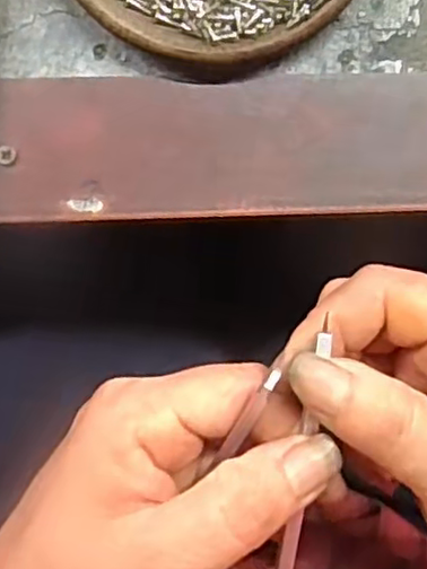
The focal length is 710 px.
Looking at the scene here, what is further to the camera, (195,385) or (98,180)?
(98,180)

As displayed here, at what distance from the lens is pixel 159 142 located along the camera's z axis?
9.82 inches

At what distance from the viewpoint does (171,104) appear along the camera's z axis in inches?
9.75

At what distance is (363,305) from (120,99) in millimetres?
112

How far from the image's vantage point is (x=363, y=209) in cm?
25.1

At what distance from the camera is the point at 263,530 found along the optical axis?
20.1 cm

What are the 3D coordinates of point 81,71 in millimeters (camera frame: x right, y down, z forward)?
(-47, -76, 249)

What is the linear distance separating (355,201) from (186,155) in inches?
2.46

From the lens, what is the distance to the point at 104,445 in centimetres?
21.3

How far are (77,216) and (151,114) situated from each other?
44 mm

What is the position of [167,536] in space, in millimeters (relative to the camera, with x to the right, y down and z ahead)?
(-11, 65, 199)

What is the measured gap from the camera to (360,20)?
0.244m

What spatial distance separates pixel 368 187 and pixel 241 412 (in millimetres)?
91

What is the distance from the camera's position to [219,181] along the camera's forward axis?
9.84 inches

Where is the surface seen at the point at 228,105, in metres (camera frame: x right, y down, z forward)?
(0.005, -0.063, 0.246)

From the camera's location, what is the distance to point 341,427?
0.660 feet

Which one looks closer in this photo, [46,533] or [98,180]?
[46,533]

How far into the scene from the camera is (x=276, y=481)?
0.204 m

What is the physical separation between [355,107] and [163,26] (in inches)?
2.87
